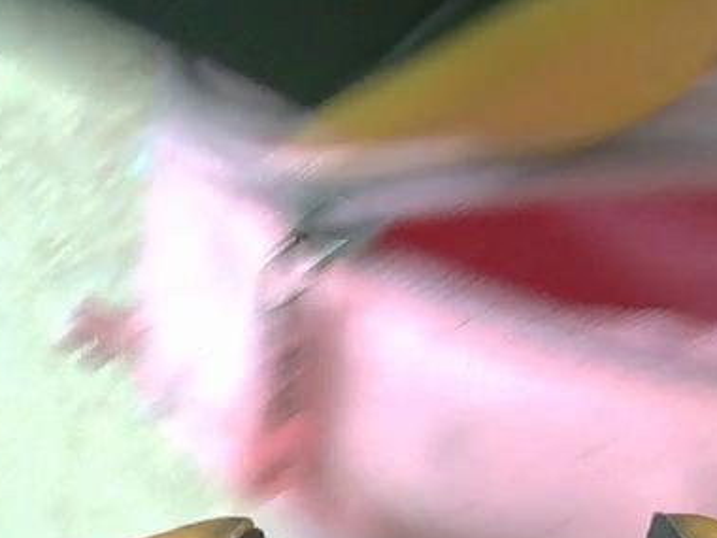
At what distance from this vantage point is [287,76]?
0.049 metres

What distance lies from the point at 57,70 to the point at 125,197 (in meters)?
0.091

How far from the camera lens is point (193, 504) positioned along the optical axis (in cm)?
21.9

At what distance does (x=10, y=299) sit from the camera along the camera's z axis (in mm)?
279

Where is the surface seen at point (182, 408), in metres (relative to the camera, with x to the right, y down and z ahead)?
(-0.053, 0.043, 0.235)

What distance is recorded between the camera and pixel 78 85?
336mm

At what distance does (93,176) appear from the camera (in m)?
0.303

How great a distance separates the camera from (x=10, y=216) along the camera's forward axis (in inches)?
11.88

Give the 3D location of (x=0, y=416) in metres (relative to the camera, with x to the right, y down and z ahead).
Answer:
(-0.114, 0.047, 0.252)

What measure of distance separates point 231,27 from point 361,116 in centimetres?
1.0

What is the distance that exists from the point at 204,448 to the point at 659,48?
20.2cm

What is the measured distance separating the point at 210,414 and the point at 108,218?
0.101m

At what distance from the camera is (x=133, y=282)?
0.269m

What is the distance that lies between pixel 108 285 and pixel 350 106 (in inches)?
9.32

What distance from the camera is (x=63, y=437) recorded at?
0.793ft

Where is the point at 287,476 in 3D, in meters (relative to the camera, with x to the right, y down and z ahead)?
(-0.019, 0.057, 0.208)

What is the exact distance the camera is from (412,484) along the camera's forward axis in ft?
0.597
